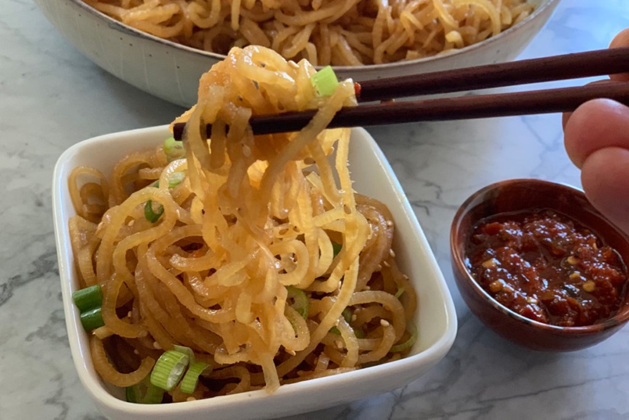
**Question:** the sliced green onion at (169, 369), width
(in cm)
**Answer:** 0.9 cm

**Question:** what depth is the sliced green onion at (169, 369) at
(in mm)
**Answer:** 279 mm

